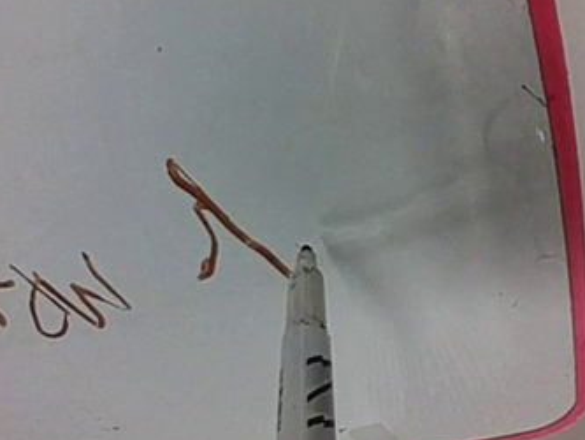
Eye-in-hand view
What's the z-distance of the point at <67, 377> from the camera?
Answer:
0.227 m
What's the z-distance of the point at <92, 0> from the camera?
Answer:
0.122 m
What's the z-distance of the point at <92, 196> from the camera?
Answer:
0.161 m
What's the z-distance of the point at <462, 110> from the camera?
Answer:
0.129 m
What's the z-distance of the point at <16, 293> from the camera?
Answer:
0.194 m
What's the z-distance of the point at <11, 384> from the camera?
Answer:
0.240 m
